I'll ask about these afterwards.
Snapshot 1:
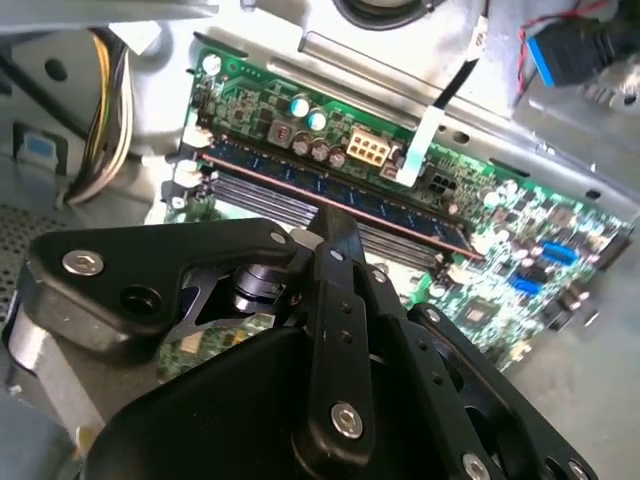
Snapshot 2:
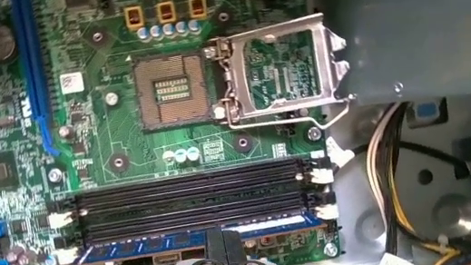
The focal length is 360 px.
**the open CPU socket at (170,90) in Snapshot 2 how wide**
Best guess: 4.0 cm.

